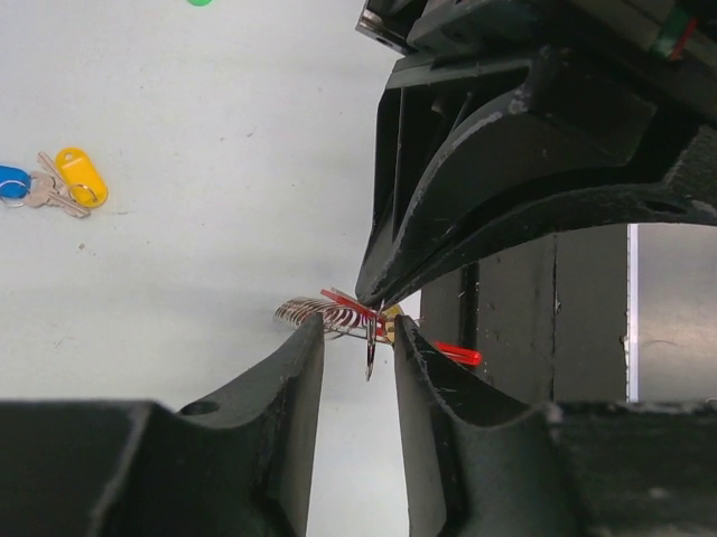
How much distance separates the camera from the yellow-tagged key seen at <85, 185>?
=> ~0.309 m
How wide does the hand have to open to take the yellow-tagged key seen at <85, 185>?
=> ~0.022 m
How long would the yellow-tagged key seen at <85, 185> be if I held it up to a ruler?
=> ~0.048 m
